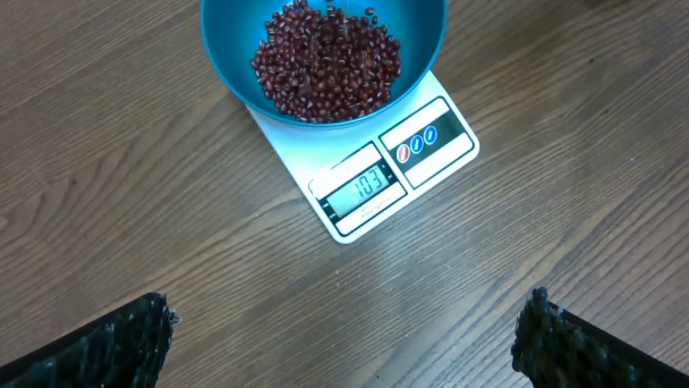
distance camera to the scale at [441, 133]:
32 centimeters
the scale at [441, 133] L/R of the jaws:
right
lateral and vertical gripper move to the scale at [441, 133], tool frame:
8 centimeters to the right, 3 centimeters down
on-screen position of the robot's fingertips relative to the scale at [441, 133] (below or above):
below
